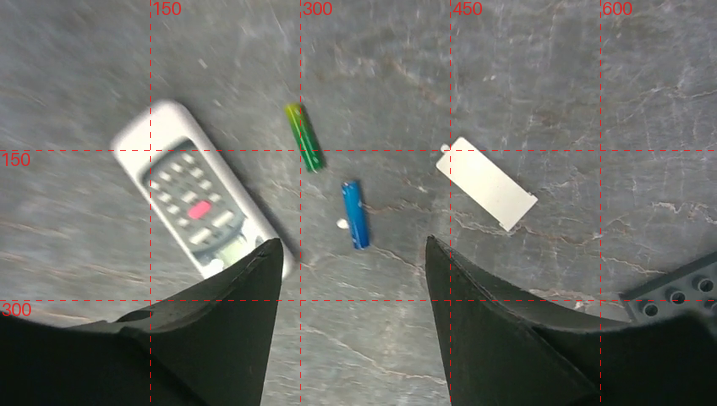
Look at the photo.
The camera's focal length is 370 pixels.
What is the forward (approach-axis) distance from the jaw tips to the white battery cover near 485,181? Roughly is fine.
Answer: approximately 7 cm
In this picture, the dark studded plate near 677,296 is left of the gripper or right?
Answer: right
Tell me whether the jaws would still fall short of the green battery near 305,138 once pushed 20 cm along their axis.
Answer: no
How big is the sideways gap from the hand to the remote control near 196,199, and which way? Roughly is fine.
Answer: left 10 cm
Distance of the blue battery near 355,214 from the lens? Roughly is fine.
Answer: approximately 23 cm
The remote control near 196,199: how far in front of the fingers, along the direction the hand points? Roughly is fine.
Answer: approximately 6 cm
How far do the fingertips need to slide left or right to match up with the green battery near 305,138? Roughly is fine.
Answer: left 3 cm
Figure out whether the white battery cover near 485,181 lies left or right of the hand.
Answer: right
